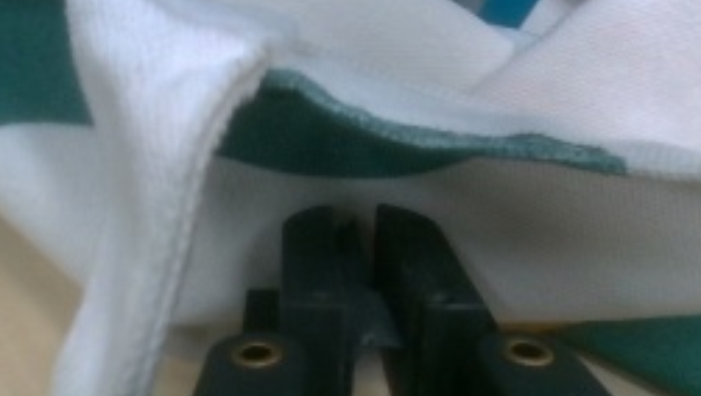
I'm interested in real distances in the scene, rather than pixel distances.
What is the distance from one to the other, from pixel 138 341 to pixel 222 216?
0.134 feet

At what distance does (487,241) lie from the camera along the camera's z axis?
12.1 cm

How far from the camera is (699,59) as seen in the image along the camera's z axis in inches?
5.06

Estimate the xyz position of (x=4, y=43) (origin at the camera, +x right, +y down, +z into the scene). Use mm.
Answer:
(-80, -36, 134)

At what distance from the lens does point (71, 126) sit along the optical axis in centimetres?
13.1

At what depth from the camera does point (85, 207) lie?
0.127m

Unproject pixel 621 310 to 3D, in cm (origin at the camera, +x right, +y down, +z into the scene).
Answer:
(5.4, 2.3, 12.6)

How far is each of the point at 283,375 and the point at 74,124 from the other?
0.091 meters

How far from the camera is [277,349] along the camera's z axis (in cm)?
7.2

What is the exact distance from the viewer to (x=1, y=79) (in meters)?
0.134

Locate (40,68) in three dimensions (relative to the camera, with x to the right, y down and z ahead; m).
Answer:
(-0.071, -0.030, 0.133)

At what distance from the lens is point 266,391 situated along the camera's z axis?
0.064 m

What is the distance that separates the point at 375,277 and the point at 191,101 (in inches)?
1.68

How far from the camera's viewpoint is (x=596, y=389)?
0.221 ft

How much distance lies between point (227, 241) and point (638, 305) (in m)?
0.082

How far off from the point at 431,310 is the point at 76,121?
0.094m

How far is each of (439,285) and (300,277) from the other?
0.019 m

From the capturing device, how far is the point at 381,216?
0.109 metres
